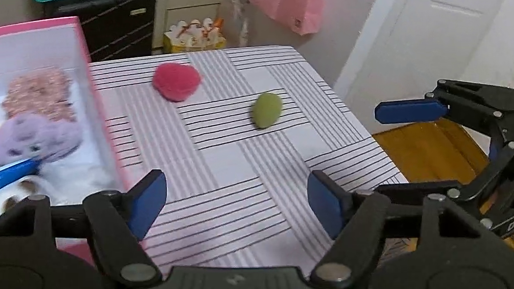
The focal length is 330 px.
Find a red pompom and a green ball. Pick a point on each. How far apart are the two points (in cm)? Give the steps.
Red pompom: at (176, 82), depth ≈ 44.4 cm
Green ball: at (268, 106), depth ≈ 44.9 cm
Gap in the image plane ≈ 12.8 cm
Depth gap = 44.9 - 44.4 = 0.5 cm
Straight-line distance = √(gap in the image plane² + depth gap²) = √(12.8² + 0.5²) = 12.8 cm
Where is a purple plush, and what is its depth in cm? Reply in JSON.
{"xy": [25, 136], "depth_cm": 26.5}
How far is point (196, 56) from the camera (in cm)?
55.1
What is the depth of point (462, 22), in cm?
114.2
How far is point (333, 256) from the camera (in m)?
0.065
